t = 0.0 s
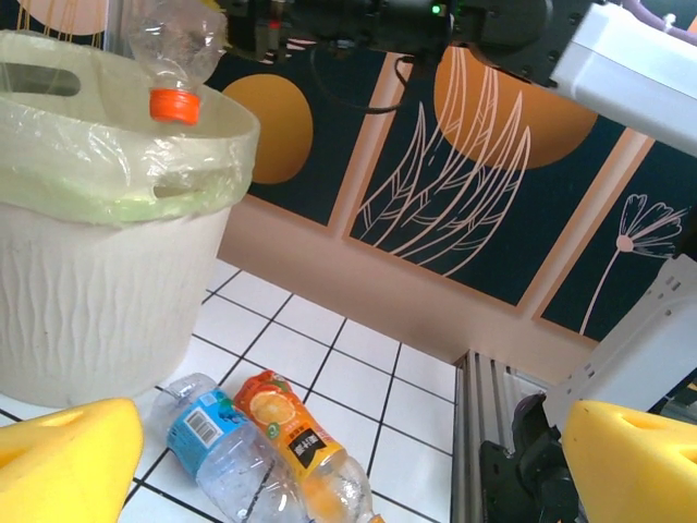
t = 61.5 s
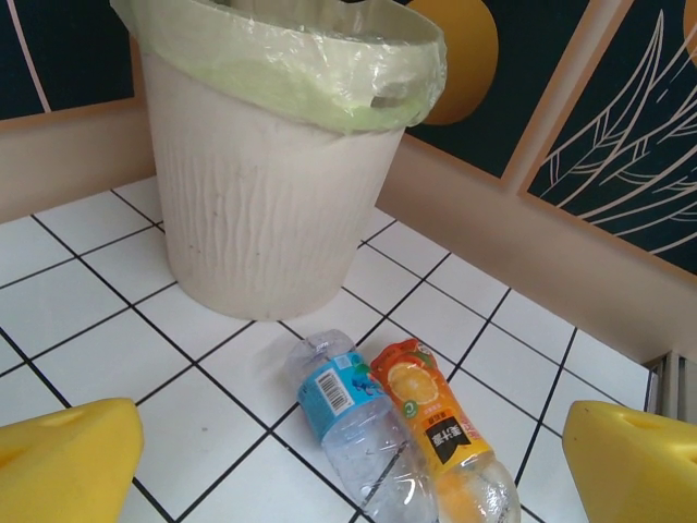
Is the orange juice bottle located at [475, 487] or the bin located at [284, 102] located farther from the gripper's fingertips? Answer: The orange juice bottle
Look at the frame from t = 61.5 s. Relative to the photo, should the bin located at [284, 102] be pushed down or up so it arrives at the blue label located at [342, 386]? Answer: Down
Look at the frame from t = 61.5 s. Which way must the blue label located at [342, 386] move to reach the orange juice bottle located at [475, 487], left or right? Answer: Right
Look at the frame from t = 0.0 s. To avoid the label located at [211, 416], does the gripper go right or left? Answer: Right
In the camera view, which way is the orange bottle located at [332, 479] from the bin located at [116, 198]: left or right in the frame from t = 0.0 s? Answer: Right
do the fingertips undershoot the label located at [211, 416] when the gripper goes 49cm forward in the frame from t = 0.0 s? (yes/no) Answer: No
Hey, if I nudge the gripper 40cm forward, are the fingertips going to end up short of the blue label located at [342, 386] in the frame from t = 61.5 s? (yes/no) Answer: No
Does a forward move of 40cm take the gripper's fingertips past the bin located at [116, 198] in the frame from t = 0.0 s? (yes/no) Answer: Yes
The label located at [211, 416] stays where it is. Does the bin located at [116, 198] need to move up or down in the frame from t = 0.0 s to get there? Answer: Down
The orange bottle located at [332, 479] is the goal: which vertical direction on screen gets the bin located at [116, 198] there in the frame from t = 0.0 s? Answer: Down
